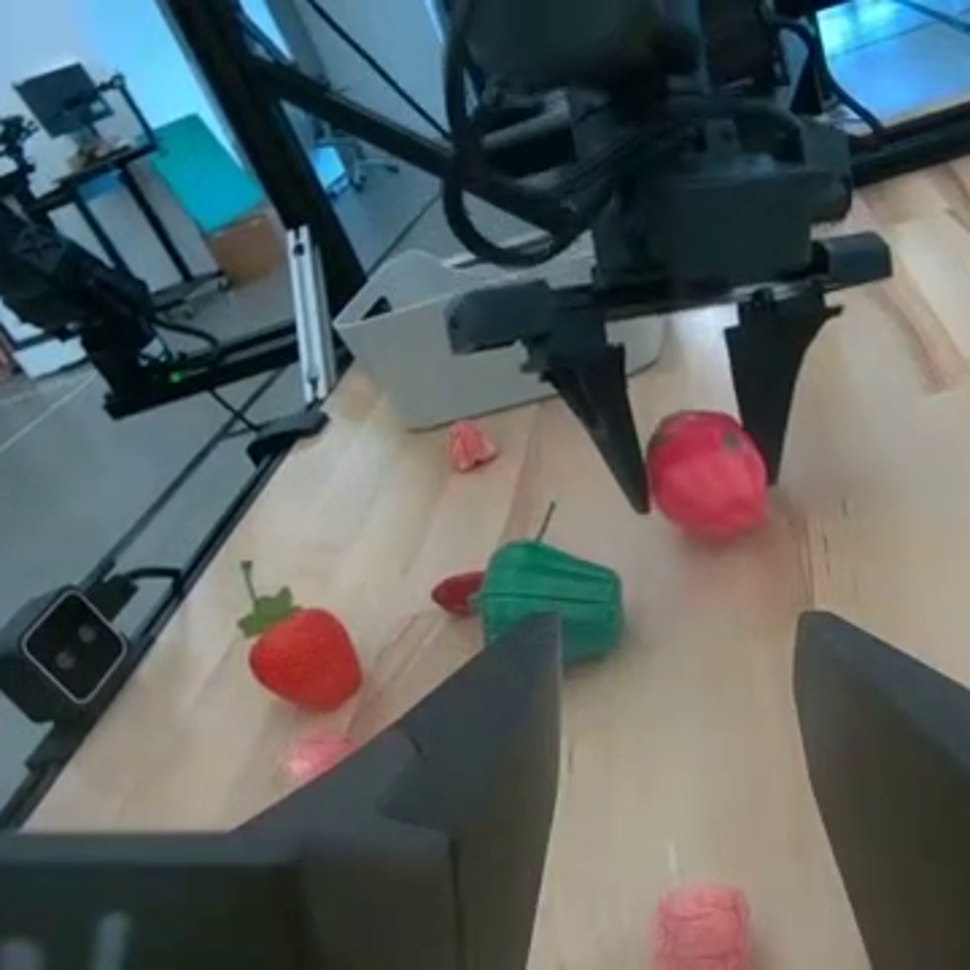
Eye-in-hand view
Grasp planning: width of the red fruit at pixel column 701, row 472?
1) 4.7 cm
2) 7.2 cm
1
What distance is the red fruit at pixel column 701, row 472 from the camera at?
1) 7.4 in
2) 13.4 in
2
